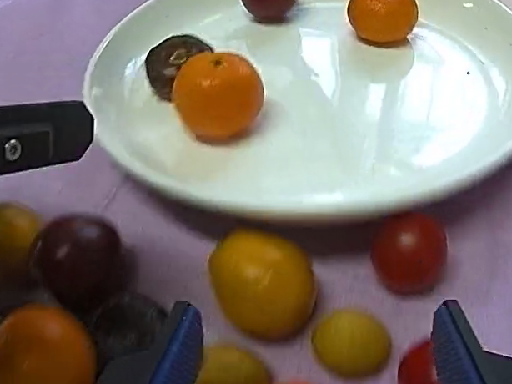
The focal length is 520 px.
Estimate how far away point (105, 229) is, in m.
0.20
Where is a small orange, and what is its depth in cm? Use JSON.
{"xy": [216, 89], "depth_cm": 24.1}
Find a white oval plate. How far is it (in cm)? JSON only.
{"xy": [359, 130], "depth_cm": 26.6}
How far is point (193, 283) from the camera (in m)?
0.21
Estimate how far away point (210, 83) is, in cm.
24.1
